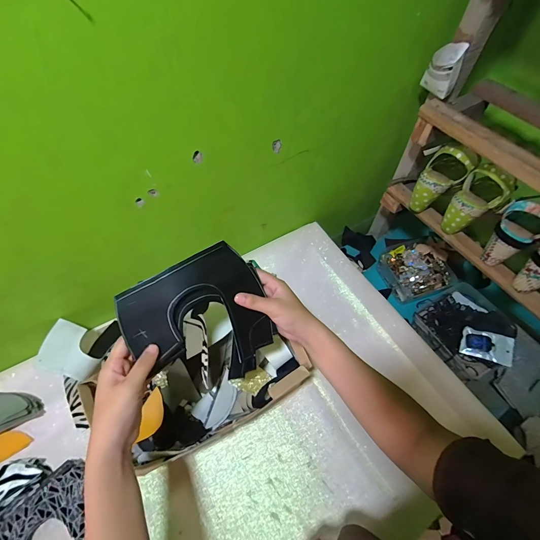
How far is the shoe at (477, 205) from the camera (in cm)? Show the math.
Edge pixels: (497, 166), (447, 234)
Real size parallel to the image plane ≈ 16.6 cm
Size in pixels = √((497 − 447)² + (234 − 166)²) = 84 px
Focal length ≈ 300 px
Depth = focal length × real size ÷ size in pixels = 300 × 16.6 ÷ 84 = 59.3 cm
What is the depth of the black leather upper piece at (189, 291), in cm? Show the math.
Edge pixels: (133, 357), (264, 289)
Real size parallel to the image plane ≈ 19.2 cm
Size in pixels = √((264 − 133)² + (357 − 289)²) = 148 px
Depth = focal length × real size ÷ size in pixels = 300 × 19.2 ÷ 148 = 38.9 cm
